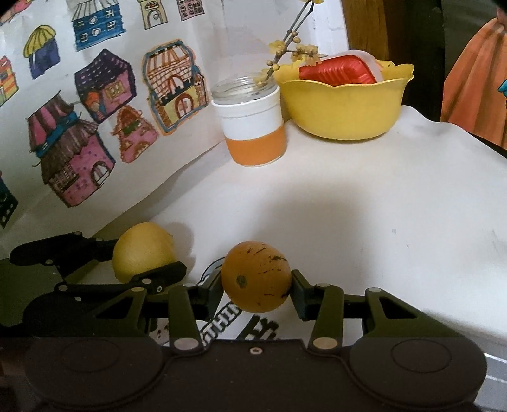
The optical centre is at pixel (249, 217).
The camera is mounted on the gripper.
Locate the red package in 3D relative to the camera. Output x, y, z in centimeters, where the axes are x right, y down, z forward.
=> (10.9, -17.6, 22.5)
